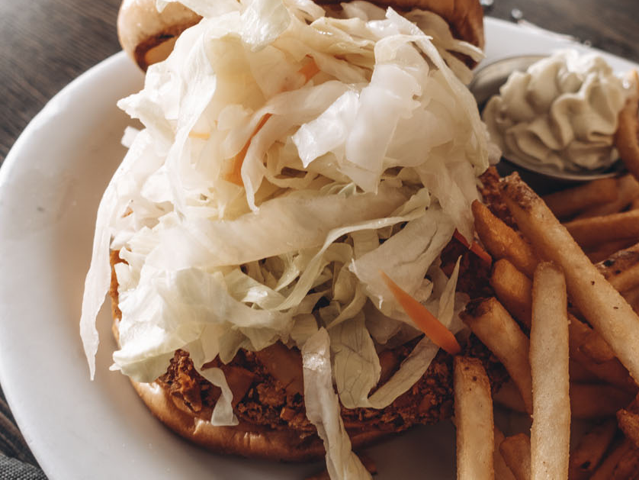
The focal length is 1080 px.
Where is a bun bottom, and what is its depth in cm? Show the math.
Location: (241, 432)
Endpoints: (140, 398), (386, 436)
Apparent span = sqrt((386 - 140)**2 + (436 - 398)**2) = 249 px
Actual span ~ 6.5 cm
Depth = focal length * actual span / apparent span = 1080 * 6.5 / 249 = 28.2 cm
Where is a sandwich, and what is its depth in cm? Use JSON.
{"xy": [295, 194], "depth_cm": 26.6}
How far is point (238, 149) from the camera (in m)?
0.263
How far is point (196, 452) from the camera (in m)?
0.285
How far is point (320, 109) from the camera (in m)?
0.264
